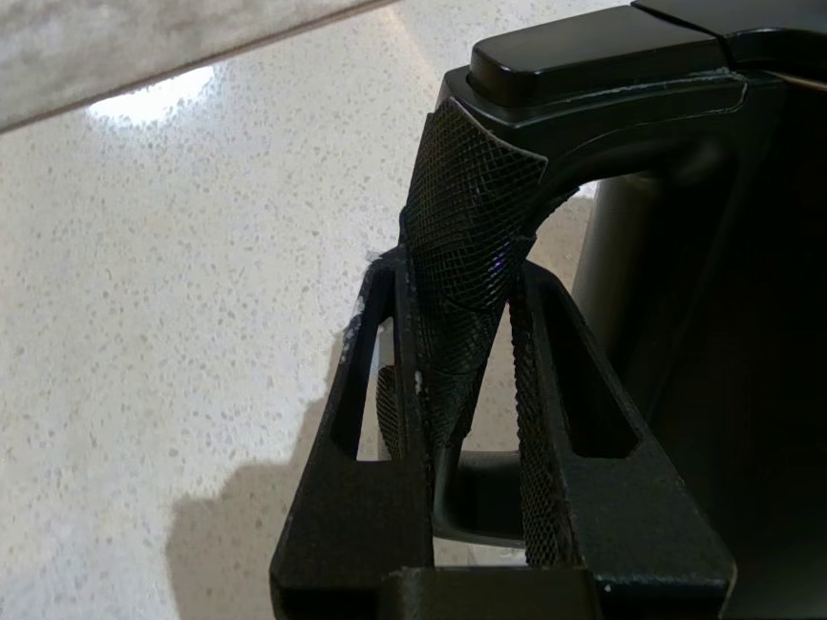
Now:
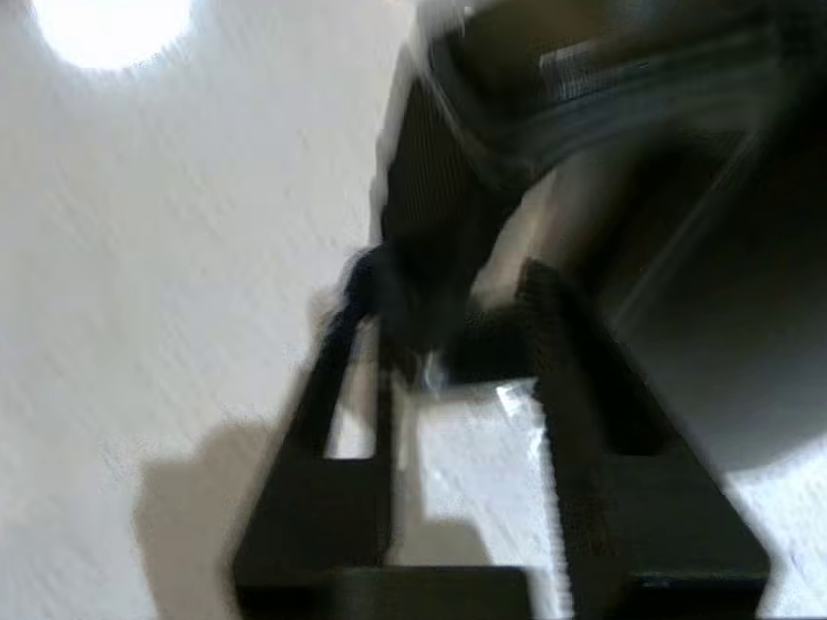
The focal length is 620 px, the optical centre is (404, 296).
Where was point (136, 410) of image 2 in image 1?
[166, 452]
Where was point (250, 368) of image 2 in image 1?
[272, 415]
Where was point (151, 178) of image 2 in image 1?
[184, 236]
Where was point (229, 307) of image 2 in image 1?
[253, 358]
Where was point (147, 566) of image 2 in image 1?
[173, 599]
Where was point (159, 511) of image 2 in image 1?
[185, 548]
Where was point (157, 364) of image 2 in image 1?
[186, 410]
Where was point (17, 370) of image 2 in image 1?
[59, 412]
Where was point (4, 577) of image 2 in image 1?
[43, 606]
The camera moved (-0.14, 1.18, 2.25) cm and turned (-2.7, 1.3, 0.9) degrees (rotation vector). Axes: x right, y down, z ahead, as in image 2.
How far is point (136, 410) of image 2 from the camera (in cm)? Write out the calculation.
In image 1: (166, 452)
Lens distortion: small
Corrected for the turn = (166, 452) rotated by (2.7, -1.3, -0.9) degrees = (155, 426)
Shift in x = 155 - 136 = 19 px
Pixels from centre = 155 - 404 = -249 px
Depth = (focal length · move right - pixels from centre · move ahead) / shift = (620 · (-0.14) - (-249) · 2.25) / 19 = (-86.8 - (-560.25)) / 19 = 473.45 / 19 = 24.9 cm
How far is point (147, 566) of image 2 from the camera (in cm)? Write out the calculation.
In image 1: (173, 599)
Lens distortion: small
Corrected for the turn = (173, 599) rotated by (2.7, -1.3, -0.9) degrees = (167, 570)
Shift in x = 167 - 147 = 20 px
Pixels from centre = 167 - 404 = -237 px
Depth = (focal length · move right - pixels from centre · move ahead) / shift = (620 · (-0.14) - (-237) · 2.25) / 20 = (-86.8 - (-533.25)) / 20 = 446.45 / 20 = 22.3 cm
